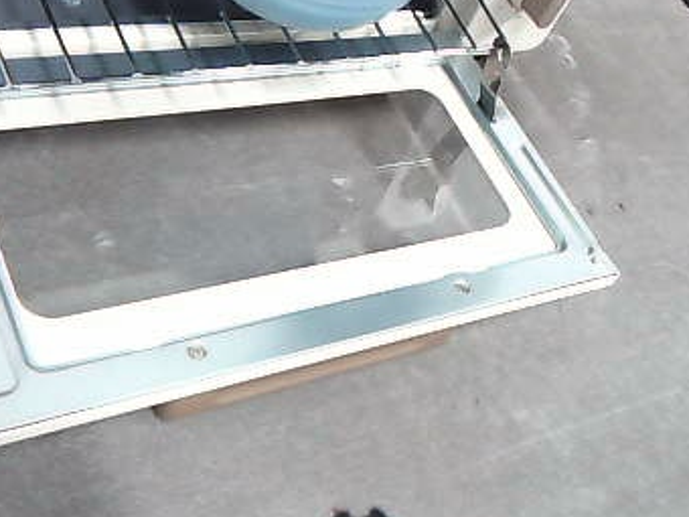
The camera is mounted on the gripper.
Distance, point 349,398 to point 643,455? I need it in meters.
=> Around 0.146 m, point to point.
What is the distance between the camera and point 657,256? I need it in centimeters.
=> That's 51.3 cm.
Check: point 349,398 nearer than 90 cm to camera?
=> yes
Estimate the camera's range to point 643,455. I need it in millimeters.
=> It's roughly 426 mm from the lens.
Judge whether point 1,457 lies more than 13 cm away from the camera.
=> yes
